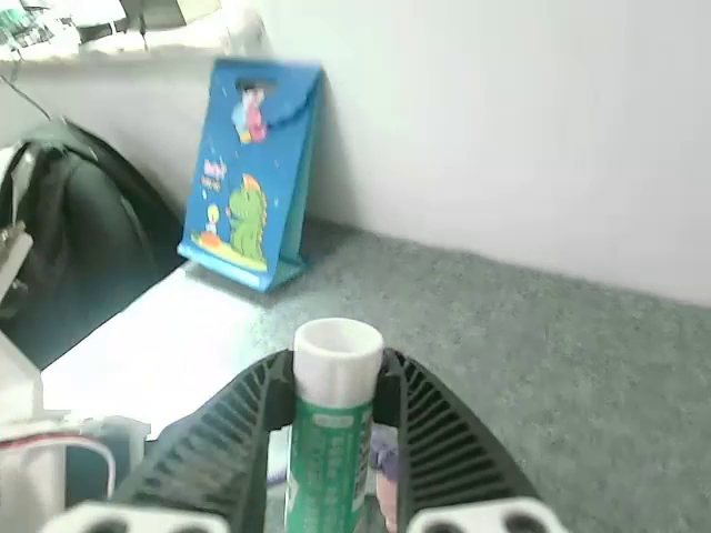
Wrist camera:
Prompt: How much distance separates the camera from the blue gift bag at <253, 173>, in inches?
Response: About 24.9 in.

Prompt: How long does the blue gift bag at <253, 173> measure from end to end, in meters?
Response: I'd put the blue gift bag at <253, 173> at 0.278 m.

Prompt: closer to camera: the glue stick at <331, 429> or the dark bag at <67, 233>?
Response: The glue stick.

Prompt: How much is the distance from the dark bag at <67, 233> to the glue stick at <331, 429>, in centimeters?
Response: They're about 88.1 cm apart.

